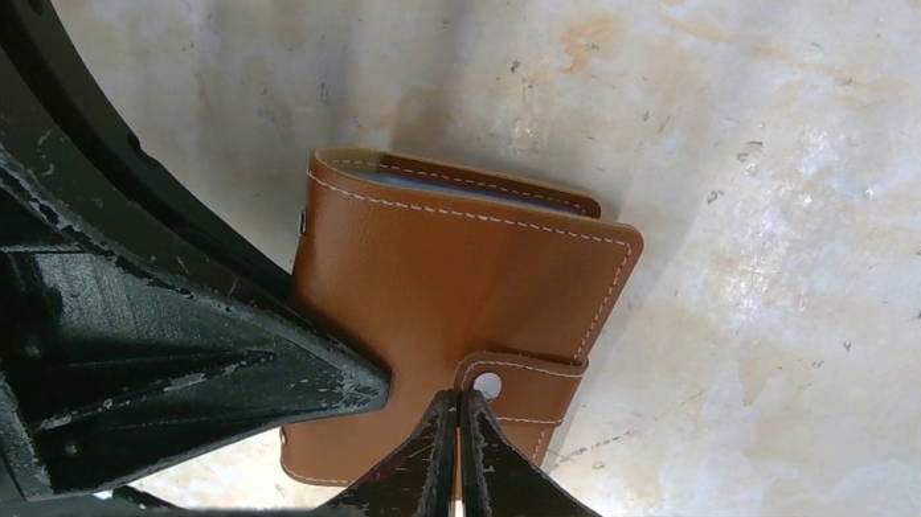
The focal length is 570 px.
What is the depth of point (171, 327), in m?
0.122
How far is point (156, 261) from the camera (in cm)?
10.5
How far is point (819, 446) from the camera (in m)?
0.164
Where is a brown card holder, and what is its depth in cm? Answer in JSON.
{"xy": [465, 265], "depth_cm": 13.5}
